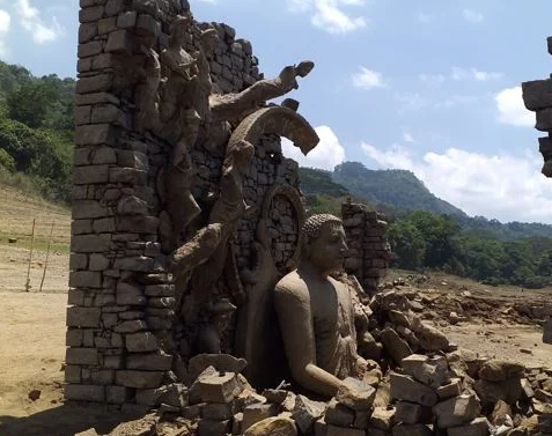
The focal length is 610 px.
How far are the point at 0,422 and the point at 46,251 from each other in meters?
15.4

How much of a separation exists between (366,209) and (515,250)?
2194 inches

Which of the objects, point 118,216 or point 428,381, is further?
point 118,216

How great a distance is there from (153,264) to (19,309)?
7.86 m

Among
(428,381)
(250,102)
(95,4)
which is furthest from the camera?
(250,102)

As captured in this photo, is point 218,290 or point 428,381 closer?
point 428,381

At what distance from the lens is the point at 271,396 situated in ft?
21.8

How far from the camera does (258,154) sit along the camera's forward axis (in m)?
10.4

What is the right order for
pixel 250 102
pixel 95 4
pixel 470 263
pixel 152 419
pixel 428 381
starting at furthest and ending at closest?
pixel 470 263, pixel 250 102, pixel 95 4, pixel 152 419, pixel 428 381

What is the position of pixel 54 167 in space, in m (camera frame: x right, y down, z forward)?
(-13.50, -3.07, 39.15)

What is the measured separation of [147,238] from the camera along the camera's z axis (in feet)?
24.3

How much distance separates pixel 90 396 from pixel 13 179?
2772 cm

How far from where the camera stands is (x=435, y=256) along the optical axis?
50.0m

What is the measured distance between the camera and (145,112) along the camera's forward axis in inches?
305

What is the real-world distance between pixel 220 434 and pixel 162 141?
12.7 feet

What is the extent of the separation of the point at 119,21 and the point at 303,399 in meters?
4.86

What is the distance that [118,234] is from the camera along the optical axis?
7391mm

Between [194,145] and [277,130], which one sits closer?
[194,145]

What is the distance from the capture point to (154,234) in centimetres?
750

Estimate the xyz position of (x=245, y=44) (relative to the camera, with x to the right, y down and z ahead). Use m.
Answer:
(-0.49, -2.95, 10.66)

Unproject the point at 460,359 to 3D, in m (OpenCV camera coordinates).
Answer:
(2.60, 2.00, 8.33)

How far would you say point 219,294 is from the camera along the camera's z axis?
8.96m

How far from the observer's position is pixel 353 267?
534 inches
